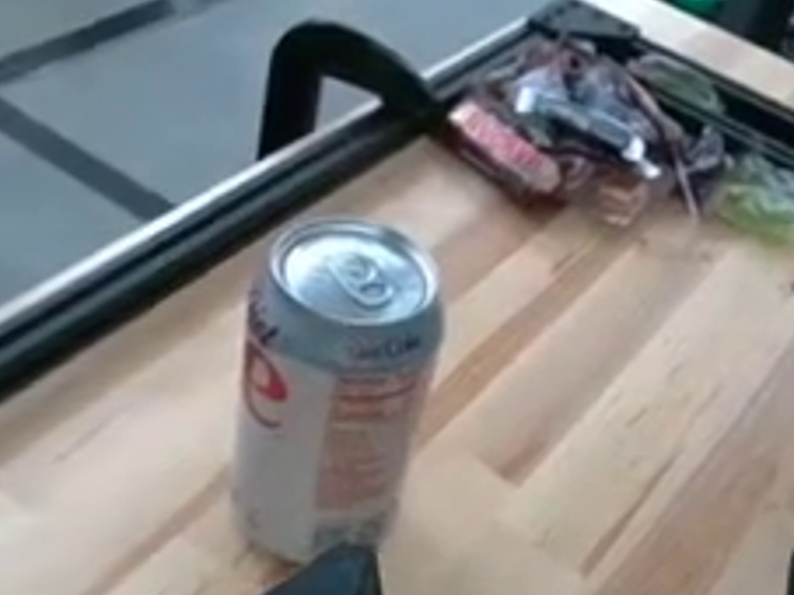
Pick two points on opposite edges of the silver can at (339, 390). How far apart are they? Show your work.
Physical size: about 6.0 cm
Opposite edges: (244, 382), (425, 398)
Apparent size = sqrt((425 - 244)^2 + (398 - 382)^2) = 182 px
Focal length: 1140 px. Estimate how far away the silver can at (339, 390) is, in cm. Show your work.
Depth = focal length * physical size / apparent size = 1140 * 6.0 / 182 = 37.6 cm
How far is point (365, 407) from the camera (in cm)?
37.3
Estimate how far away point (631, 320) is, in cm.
59.0
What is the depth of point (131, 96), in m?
2.246
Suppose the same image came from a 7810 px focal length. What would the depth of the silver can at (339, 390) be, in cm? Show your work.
Depth = focal length * physical size / apparent size = 7810 * 6.0 / 182 = 257.5 cm
